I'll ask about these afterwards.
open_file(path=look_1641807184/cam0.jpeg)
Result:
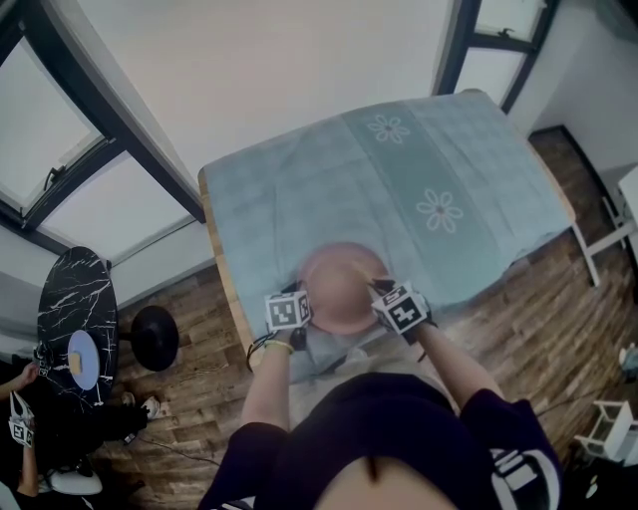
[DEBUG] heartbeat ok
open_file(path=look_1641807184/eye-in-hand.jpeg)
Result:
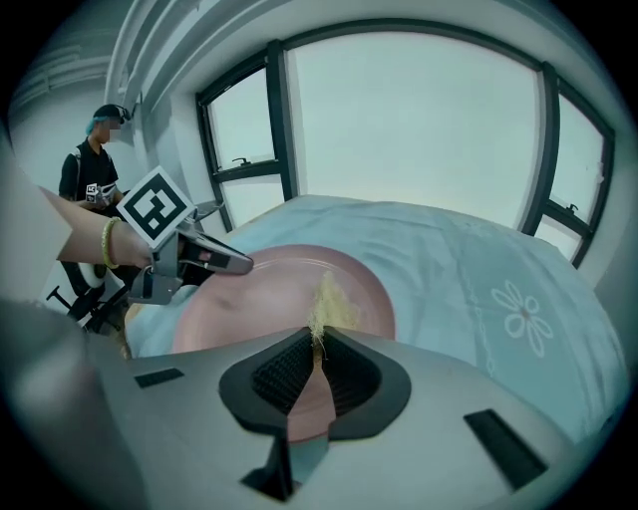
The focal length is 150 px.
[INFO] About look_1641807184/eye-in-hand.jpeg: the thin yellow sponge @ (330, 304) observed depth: 124 millimetres
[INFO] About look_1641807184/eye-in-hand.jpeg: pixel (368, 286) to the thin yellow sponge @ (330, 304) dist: 79 millimetres
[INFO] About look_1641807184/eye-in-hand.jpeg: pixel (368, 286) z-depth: 183 millimetres
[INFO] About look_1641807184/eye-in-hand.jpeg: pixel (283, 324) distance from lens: 167 millimetres
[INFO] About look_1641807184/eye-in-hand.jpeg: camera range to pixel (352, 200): 562 millimetres
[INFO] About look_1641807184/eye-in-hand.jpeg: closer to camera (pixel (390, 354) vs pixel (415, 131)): pixel (390, 354)
